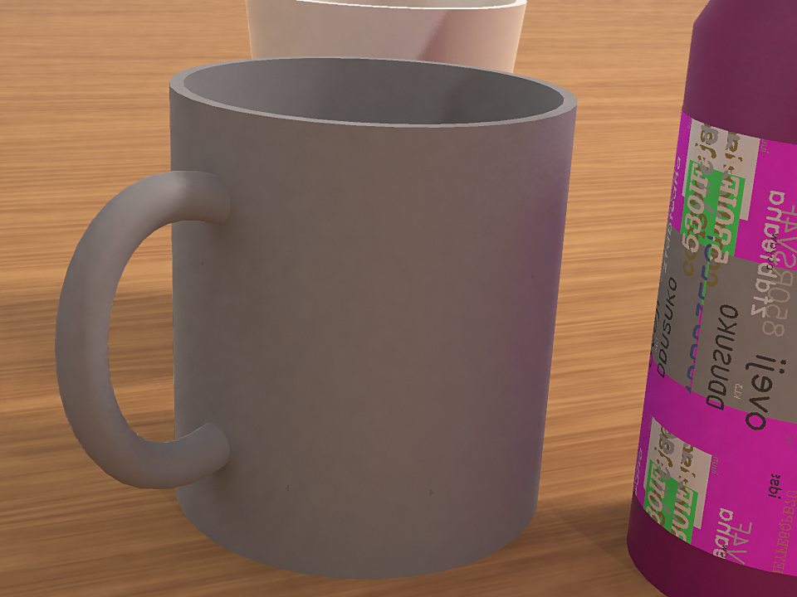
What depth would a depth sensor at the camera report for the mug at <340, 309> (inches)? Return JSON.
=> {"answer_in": 9.3}
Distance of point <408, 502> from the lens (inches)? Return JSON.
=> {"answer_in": 9.9}
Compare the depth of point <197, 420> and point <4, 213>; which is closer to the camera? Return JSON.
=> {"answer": "point <197, 420>"}
